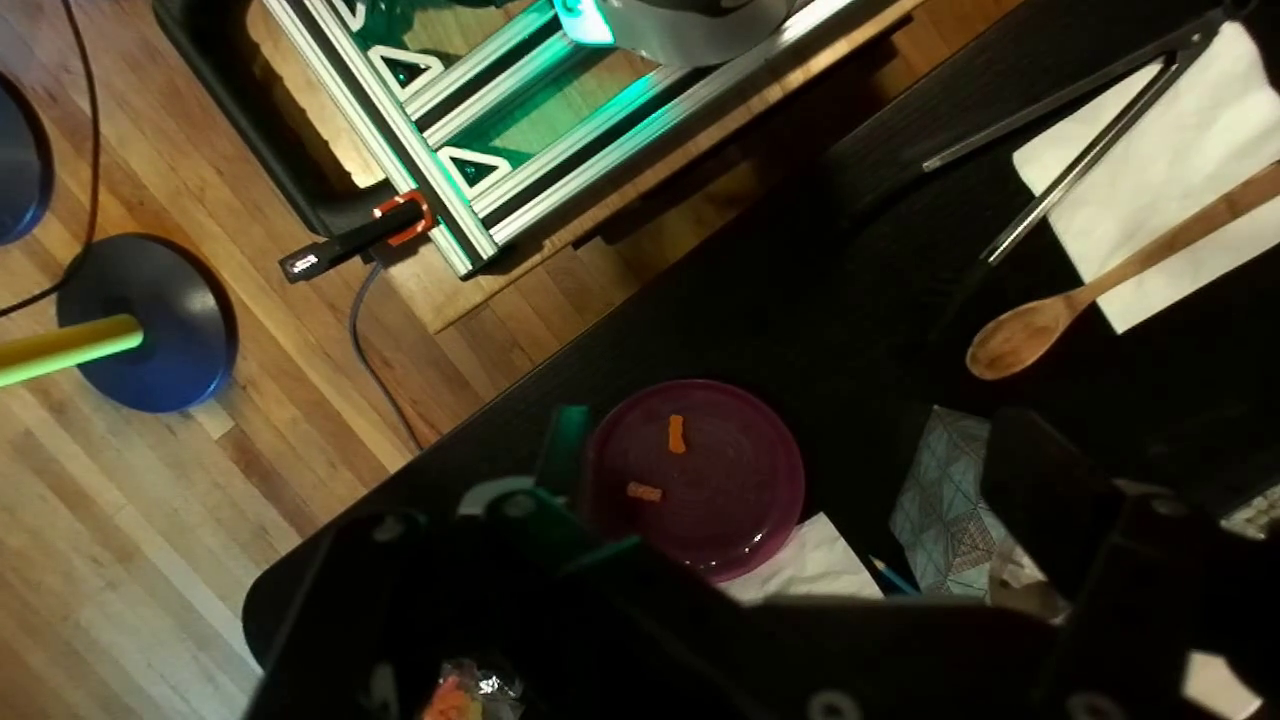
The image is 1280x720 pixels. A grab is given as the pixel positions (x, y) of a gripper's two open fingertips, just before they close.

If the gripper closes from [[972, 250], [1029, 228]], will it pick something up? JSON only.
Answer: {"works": false, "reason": "finger_hits_object"}

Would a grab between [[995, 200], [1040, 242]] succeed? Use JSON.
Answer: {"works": true}

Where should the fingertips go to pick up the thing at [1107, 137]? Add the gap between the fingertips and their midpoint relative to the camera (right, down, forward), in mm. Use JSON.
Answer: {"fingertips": [[1017, 194], [1046, 222]], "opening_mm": 31, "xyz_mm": [290, -117, 549]}

